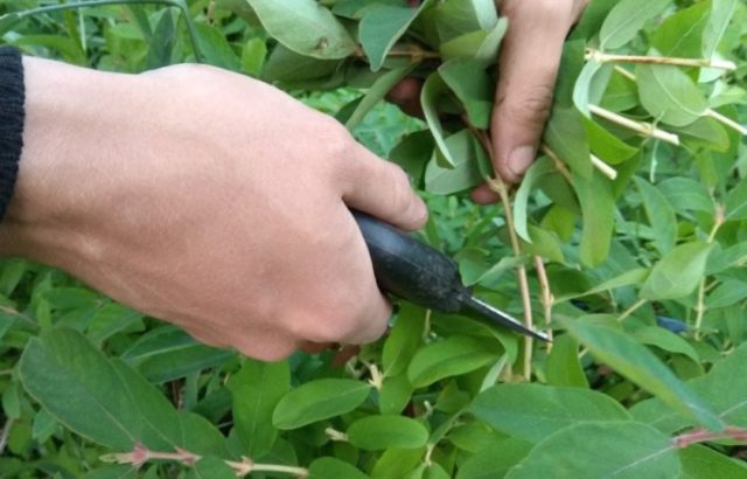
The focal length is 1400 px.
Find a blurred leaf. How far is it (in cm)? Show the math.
Location: (542, 409)
Edge pixels: (470, 409), (623, 409)
Size in the image = 623 - 470 = 153 px
Real size ≈ 5.7 cm
Distance from the camera = focal length · real size / size in the image = 1400 · 5.7 / 153 = 52.2 cm
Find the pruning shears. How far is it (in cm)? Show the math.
Location: (425, 275)
Edge pixels: (353, 214), (546, 340)
Size in the image = √((546 - 353)² + (340 - 214)²) = 230 px
Real size ≈ 9.8 cm
Distance from the camera = focal length · real size / size in the image = 1400 · 9.8 / 230 = 59.7 cm
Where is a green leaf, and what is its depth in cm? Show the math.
Location: (93, 393)
Edge pixels: (26, 349), (173, 442)
Size in the image = √((173 - 26)² + (442 - 349)²) = 174 px
Real size ≈ 7.1 cm
Distance from the camera = focal length · real size / size in the image = 1400 · 7.1 / 174 = 57.1 cm
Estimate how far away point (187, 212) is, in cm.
54.3
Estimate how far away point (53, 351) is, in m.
0.567
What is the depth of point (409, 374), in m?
0.590
